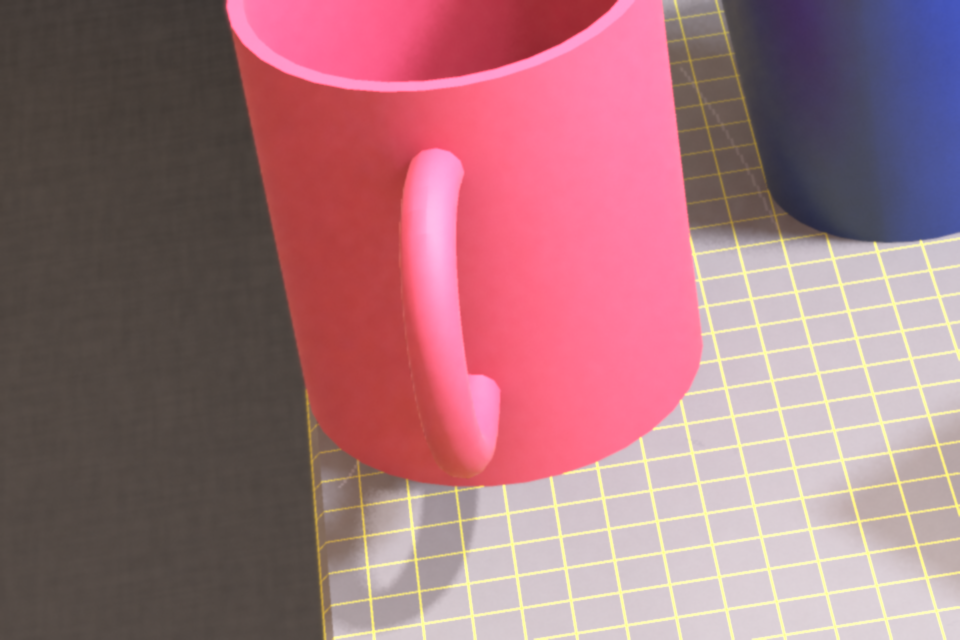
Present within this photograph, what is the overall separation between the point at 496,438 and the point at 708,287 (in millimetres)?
83

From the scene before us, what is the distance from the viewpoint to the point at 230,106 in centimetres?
197.7

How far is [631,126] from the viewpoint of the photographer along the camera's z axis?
2.098ft

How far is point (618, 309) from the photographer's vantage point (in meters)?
0.656

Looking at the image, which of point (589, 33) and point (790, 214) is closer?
point (589, 33)

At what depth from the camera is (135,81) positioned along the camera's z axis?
6.603 feet

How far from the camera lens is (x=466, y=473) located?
2.069ft

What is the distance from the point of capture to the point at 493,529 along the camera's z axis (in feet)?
2.163

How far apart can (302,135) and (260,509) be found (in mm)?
1059

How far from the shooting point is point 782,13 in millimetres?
684

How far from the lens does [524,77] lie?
617 mm

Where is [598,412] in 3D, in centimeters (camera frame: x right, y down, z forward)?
(2.3, 1.8, 66.5)

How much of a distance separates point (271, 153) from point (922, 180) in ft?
0.462

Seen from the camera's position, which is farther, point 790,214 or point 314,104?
point 790,214

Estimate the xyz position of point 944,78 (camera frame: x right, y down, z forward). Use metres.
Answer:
(0.092, -0.048, 0.687)

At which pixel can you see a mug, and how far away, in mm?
(489, 198), 630 mm

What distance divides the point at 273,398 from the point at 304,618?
0.172 meters
